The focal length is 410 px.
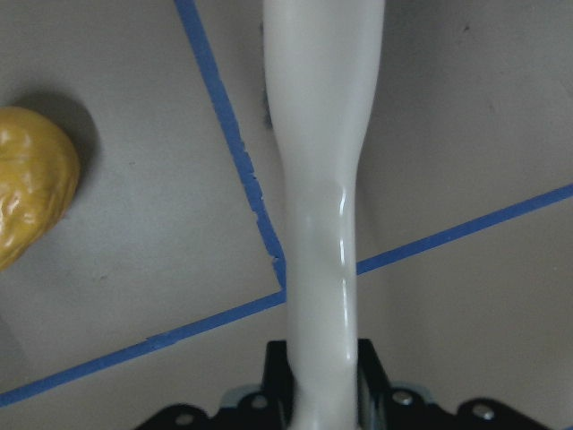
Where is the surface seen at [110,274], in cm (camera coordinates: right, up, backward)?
(-11.3, -3.9, -25.8)

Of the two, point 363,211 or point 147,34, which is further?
point 363,211

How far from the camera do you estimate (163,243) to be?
0.843 feet

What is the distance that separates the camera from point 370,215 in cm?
27.6

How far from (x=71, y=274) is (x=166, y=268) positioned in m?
0.057

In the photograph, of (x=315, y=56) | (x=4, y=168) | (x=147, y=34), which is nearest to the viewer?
(x=315, y=56)

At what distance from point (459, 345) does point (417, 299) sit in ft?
0.203

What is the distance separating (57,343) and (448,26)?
0.313m

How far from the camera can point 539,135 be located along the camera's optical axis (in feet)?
0.912

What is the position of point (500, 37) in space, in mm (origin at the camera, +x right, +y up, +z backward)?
(126, 106, -250)

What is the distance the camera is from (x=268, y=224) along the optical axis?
26.5 centimetres

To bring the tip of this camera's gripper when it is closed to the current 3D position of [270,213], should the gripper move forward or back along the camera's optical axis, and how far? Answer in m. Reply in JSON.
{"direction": "forward", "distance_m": 0.104}

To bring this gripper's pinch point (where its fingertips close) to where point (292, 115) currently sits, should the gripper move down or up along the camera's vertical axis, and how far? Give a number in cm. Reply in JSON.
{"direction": "up", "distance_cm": 9.4}

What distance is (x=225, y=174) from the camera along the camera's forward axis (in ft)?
0.818

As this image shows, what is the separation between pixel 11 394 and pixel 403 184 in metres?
0.296

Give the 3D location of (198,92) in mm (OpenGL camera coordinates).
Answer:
(-52, 67, -231)

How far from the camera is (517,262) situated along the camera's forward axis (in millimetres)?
311

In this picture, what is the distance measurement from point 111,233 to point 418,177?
0.197m

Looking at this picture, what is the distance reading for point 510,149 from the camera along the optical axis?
0.911 ft

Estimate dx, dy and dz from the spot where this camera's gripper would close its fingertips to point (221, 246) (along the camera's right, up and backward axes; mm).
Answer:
(-56, 38, -105)

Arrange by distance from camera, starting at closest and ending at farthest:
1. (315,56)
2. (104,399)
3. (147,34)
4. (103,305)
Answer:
(315,56) < (147,34) < (103,305) < (104,399)

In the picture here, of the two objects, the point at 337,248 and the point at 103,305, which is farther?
the point at 103,305

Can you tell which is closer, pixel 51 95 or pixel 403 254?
pixel 51 95

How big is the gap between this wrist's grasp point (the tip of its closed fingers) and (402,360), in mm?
189

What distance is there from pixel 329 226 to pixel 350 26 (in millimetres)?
68

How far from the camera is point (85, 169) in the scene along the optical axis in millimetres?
234

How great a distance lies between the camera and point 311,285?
5.73 inches
